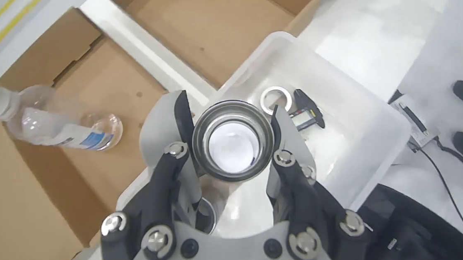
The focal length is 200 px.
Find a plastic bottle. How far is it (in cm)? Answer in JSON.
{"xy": [38, 117], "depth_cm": 20.3}
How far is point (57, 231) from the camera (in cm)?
24.8
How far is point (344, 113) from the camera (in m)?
0.29
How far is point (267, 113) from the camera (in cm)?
31.2
